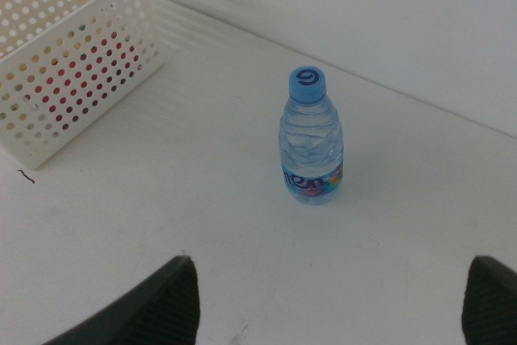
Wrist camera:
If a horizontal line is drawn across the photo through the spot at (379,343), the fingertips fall above it.
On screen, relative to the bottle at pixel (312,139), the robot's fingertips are lower.
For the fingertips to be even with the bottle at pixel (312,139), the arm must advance 28 centimeters.
